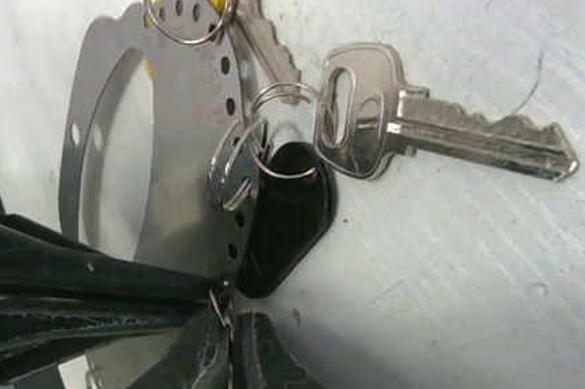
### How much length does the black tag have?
3.5 centimeters.

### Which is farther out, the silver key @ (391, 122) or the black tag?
The black tag.

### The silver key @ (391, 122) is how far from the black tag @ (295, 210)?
3.3 centimeters.

